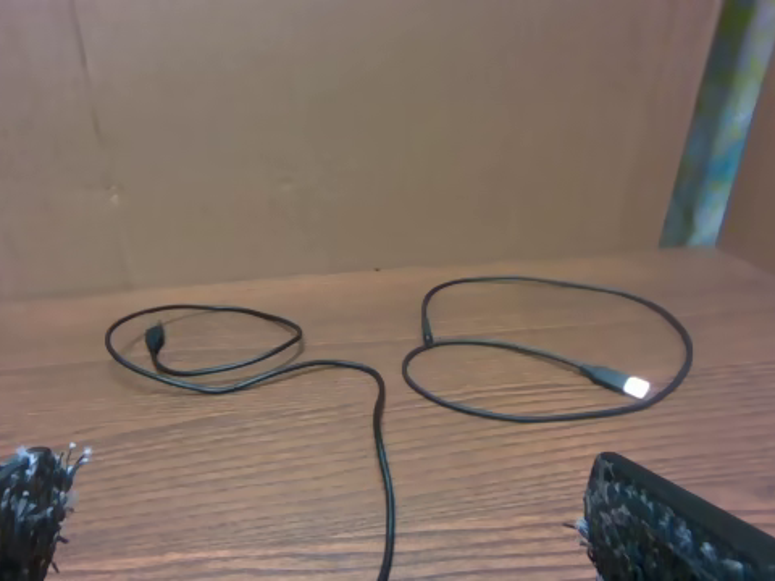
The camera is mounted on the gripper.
**Question:** Hey, is the small plug at [619, 381] within 0.16 meters of your fingertips right now? Yes or no?
**Answer:** No.

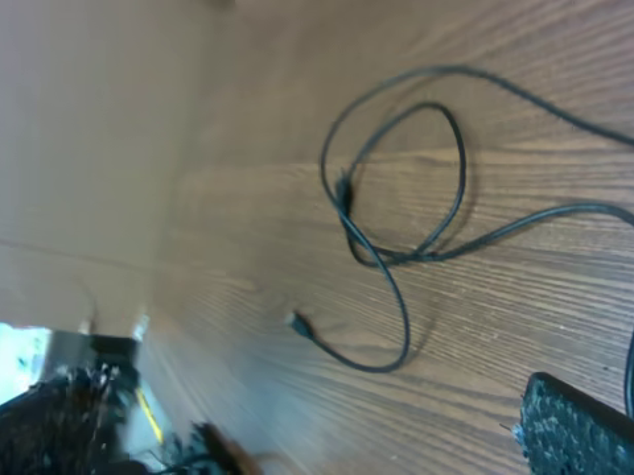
**Question:** Hey, is the small plug at [297, 322] within 0.89 meters of your fingertips right now? Yes or no?
**Answer:** Yes.

